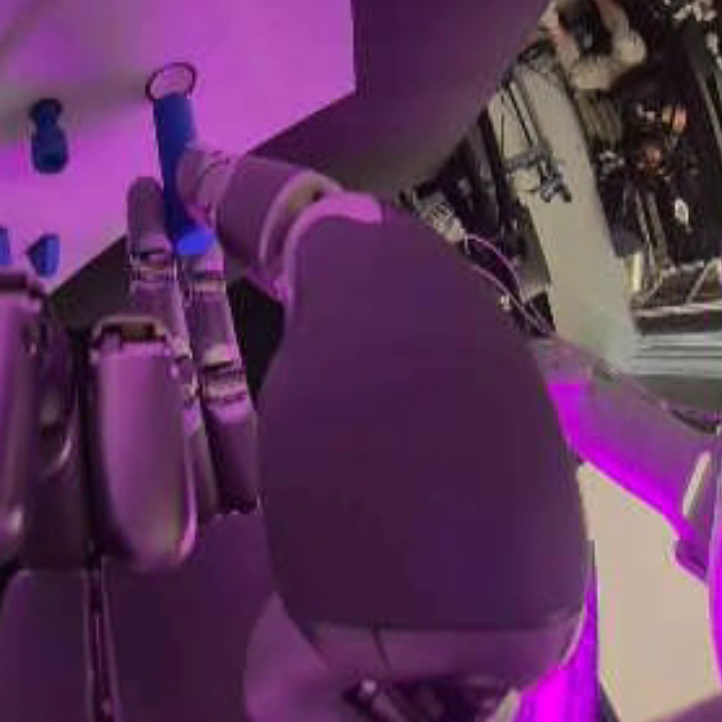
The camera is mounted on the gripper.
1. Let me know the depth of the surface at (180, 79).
10.8 cm
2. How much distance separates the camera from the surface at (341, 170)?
34.7 cm
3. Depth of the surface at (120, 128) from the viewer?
11.0 cm
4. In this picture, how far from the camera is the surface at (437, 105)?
30.2 cm
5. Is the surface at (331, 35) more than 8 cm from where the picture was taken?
Yes
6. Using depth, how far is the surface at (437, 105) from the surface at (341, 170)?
11.4 cm
